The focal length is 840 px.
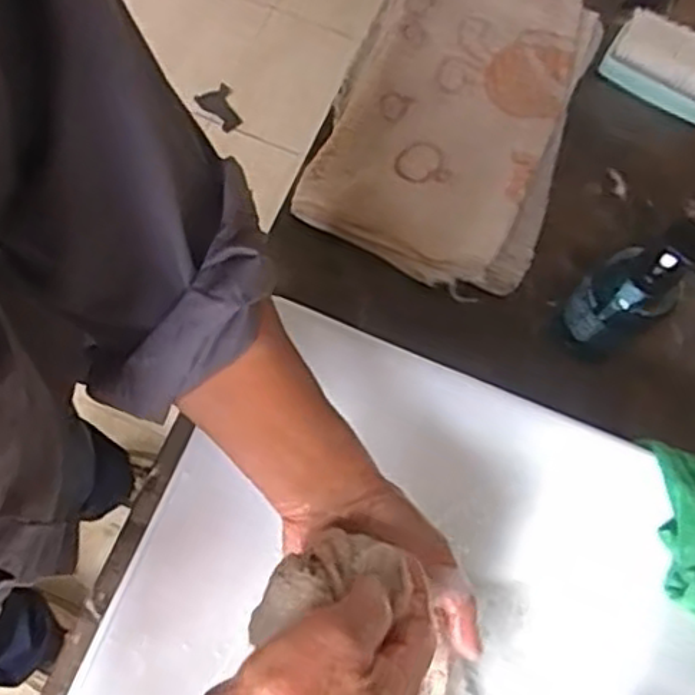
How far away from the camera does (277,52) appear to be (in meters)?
2.011

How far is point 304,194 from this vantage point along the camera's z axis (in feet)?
2.599

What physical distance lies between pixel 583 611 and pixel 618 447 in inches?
4.67

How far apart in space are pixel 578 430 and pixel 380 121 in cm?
37.3

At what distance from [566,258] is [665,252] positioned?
0.602 feet

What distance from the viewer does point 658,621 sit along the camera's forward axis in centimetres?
60.7

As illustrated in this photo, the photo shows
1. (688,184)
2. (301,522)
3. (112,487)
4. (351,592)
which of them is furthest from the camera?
(112,487)

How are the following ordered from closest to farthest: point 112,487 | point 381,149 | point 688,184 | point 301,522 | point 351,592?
point 351,592 → point 301,522 → point 381,149 → point 688,184 → point 112,487

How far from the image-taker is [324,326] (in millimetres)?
625

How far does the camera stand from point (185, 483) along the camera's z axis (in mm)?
565

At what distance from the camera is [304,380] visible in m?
0.488

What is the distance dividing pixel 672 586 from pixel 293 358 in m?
0.301

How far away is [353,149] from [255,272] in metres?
0.445

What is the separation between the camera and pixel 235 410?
45.9 cm

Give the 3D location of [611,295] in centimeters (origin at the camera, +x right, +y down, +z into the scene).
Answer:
(21.6, -4.2, 73.5)

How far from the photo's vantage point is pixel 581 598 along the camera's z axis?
2.045 feet

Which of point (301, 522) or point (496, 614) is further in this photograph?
point (496, 614)

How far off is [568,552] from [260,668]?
31.5 cm

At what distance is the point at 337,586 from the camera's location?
443mm

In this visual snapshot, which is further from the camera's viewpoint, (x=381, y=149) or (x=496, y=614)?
(x=381, y=149)

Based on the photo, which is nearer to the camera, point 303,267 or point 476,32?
point 303,267

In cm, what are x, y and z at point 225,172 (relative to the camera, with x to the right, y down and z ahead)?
(-6.0, -8.5, 41.0)

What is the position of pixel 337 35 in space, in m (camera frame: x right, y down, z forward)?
(-0.029, -0.736, 2.020)
